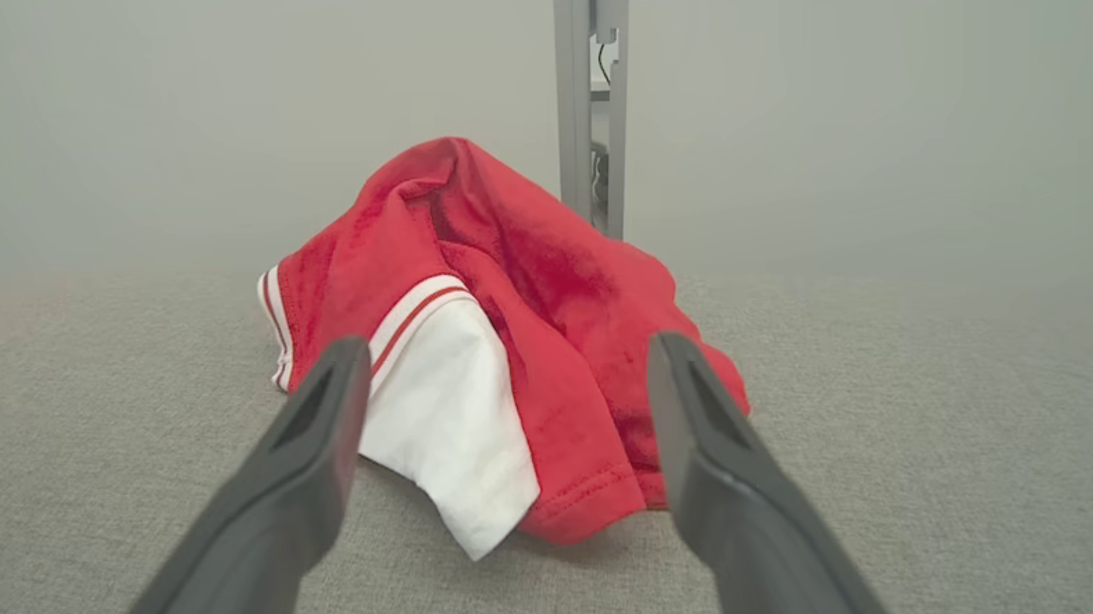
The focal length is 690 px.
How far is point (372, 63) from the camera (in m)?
0.775
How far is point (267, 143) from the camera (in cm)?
84.8
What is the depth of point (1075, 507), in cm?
25.3
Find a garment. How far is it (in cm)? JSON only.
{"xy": [509, 307], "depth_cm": 29.1}
